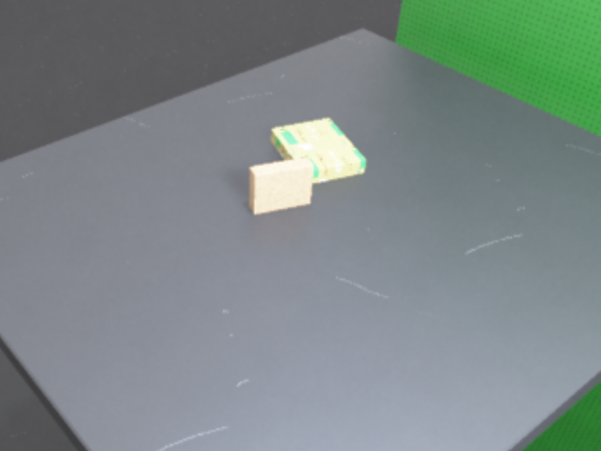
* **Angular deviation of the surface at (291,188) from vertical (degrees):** 0
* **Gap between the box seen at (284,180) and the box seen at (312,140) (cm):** 1.9
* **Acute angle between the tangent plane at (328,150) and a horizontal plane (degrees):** 0
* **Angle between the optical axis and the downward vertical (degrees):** 52
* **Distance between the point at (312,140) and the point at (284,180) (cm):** 12.0
